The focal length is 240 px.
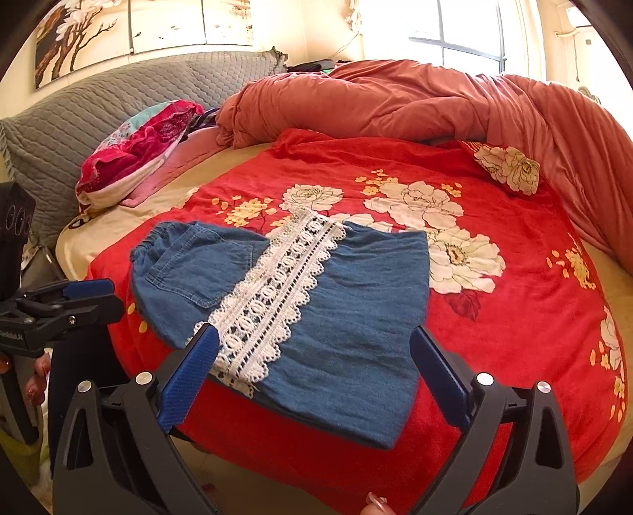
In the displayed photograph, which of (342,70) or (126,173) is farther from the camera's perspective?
(342,70)

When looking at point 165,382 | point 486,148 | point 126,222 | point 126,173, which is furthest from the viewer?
point 126,173

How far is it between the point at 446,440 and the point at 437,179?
1.542 ft

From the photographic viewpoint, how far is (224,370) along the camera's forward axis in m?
0.152

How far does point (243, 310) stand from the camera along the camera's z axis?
192mm

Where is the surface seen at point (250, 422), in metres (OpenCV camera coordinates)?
(-0.051, 0.130, 0.158)

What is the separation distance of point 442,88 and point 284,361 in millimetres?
730

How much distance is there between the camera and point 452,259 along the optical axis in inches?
10.35

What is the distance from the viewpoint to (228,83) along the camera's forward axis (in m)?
1.178

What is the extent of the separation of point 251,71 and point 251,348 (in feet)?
6.213

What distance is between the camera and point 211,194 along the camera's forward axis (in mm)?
457

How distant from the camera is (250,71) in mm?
1316

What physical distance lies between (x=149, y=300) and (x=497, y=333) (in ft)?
1.121

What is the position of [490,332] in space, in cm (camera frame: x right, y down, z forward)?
(16.3, 6.7, 17.4)

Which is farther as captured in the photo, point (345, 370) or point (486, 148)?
point (486, 148)

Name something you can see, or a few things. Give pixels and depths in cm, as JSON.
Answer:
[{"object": "pink pillow", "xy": [139, 155], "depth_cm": 59.1}, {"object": "pants", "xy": [348, 325], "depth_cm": 18.4}]

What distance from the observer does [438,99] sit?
1.467 feet

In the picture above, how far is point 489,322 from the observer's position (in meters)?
0.184
